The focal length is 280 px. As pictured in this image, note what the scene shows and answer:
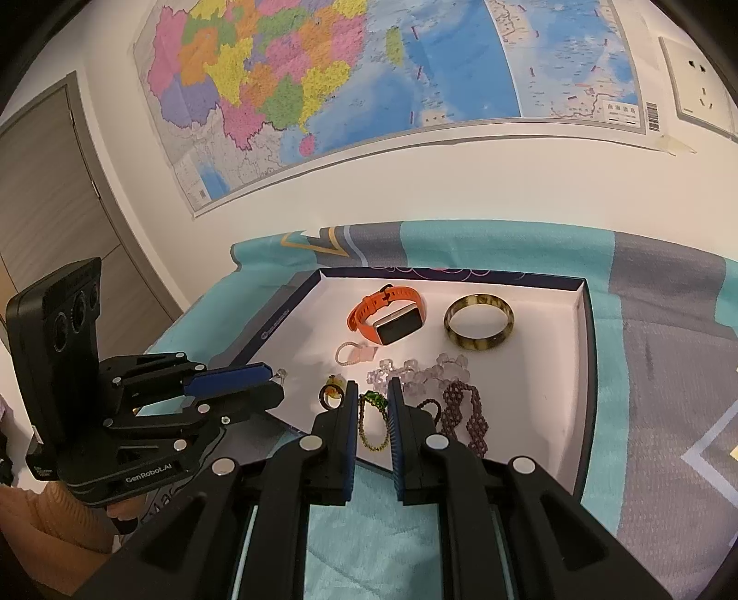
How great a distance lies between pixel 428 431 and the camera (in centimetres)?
8.6

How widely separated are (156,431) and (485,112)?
354mm

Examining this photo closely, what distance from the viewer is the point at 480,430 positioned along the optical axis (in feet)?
0.539

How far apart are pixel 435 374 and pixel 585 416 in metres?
0.116

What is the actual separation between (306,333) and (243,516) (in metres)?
0.243

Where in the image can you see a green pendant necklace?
(376, 399)

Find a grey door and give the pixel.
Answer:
(46, 208)

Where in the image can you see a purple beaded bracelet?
(455, 416)

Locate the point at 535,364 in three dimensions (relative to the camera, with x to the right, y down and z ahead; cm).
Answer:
(12.3, 3.4, 18.5)

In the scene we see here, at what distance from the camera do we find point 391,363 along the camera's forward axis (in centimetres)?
23.2

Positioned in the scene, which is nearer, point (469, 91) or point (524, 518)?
point (524, 518)

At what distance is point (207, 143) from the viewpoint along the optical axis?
419 millimetres

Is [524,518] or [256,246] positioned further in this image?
[256,246]

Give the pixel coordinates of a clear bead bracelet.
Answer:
(429, 374)

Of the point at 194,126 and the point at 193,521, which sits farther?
the point at 194,126

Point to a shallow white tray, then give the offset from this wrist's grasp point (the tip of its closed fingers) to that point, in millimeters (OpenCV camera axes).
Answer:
(588, 369), offset (144, -3, 16)

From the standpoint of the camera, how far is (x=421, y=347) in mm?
236

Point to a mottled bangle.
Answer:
(480,344)

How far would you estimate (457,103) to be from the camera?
0.214m

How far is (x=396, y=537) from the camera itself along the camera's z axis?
130mm

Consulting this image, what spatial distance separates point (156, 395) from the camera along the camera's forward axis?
144mm

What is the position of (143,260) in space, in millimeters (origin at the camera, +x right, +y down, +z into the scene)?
(-1129, -292, 1048)

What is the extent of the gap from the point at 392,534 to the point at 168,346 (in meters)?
0.465
